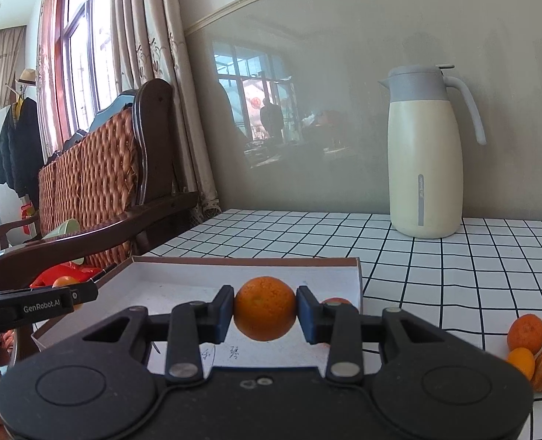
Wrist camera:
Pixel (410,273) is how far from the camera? around 31.5 centimetres
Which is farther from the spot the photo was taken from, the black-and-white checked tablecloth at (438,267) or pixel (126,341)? the black-and-white checked tablecloth at (438,267)
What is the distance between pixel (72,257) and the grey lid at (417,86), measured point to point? around 66.6 centimetres
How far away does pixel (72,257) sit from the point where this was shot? around 43.3 centimetres
